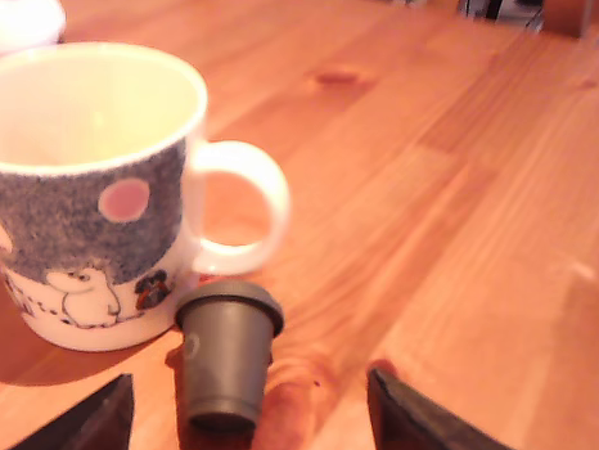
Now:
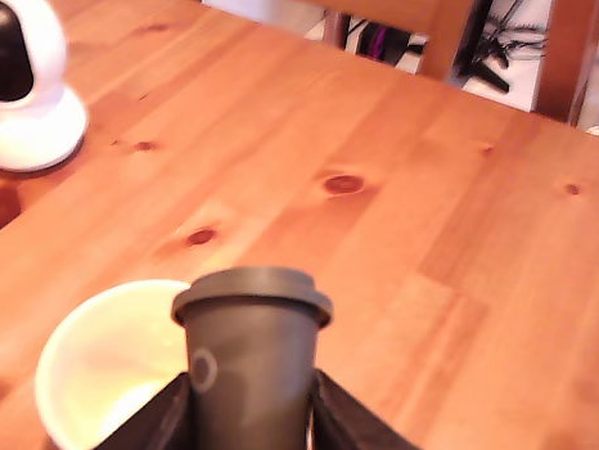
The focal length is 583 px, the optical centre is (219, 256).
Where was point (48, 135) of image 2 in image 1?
[19, 22]
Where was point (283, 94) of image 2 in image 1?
[276, 18]
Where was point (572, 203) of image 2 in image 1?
[589, 94]
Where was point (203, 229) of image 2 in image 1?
hidden
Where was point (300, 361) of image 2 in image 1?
moved
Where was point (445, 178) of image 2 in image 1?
[447, 76]
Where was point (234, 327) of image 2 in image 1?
moved
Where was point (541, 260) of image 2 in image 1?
[558, 136]
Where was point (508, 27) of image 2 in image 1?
hidden
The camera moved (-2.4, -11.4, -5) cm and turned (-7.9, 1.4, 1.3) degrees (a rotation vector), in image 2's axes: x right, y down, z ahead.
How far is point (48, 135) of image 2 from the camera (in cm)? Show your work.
Match in image 1: (19, 22)
Lens distortion: small
Without the rotation = (19, 22) rotated by (7.9, -1.4, -1.3) degrees = (-18, -75)
Disparity in y = -75 - 135 = -210 px
Pixels from centre = -75 - 256 = -331 px
Depth = (focal length * move down - pixels from centre * move ahead) / disparity = (583 * (-11.4) - (-331) * (-5)) / (-210) = (-6646.2 - 1655) / (-210) = -8301.2 / (-210) = 39.5 cm
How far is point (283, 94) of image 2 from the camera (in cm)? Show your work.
Match in image 1: (276, 18)
Lens distortion: small
Without the rotation = (276, 18) rotated by (7.9, -1.4, -1.3) degrees = (258, -83)
Disparity in y = -83 - 94 = -177 px
Pixels from centre = -83 - 256 = -339 px
Depth = (focal length * move down - pixels from centre * move ahead) / disparity = (583 * (-11.4) - (-339) * (-5)) / (-177) = (-6646.2 - 1695) / (-177) = -8341.2 / (-177) = 47.1 cm
